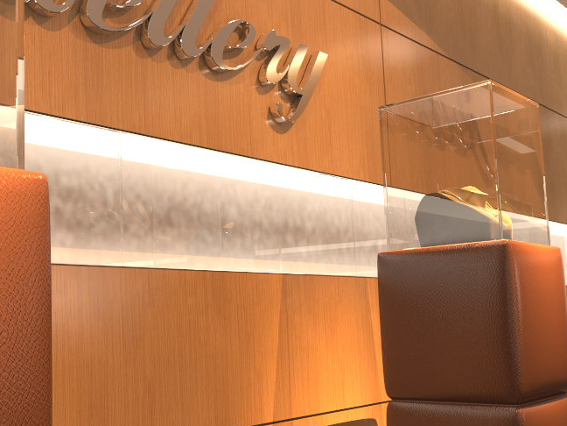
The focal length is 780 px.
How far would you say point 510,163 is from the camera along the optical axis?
2527 millimetres

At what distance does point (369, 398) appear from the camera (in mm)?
3146

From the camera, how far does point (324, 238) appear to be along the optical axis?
304 centimetres

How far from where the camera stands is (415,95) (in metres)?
3.77

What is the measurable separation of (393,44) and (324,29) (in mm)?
567

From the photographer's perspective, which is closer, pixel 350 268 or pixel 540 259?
pixel 540 259

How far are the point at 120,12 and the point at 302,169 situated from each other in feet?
3.18

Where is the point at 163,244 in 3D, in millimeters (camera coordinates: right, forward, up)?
(-368, 2350, -95)

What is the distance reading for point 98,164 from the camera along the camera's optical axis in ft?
7.17

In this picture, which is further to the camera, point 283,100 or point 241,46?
point 283,100

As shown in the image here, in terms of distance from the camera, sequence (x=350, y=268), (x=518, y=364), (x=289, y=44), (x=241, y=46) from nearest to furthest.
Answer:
1. (x=518, y=364)
2. (x=241, y=46)
3. (x=289, y=44)
4. (x=350, y=268)

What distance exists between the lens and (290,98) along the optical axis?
2.96 metres

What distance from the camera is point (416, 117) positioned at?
2.63m

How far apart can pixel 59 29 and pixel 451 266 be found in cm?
137

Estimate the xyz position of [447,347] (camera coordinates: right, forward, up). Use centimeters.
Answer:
(51, 245, -42)

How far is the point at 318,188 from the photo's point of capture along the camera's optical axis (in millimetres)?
3049

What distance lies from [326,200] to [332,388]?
73cm

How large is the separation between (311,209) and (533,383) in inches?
40.6

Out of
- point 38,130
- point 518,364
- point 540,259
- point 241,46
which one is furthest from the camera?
point 241,46

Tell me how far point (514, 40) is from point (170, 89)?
3070mm

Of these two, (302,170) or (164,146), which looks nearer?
(164,146)

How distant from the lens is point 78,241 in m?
2.10

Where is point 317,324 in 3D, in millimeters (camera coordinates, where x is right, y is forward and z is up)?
(125, 2922, -419)
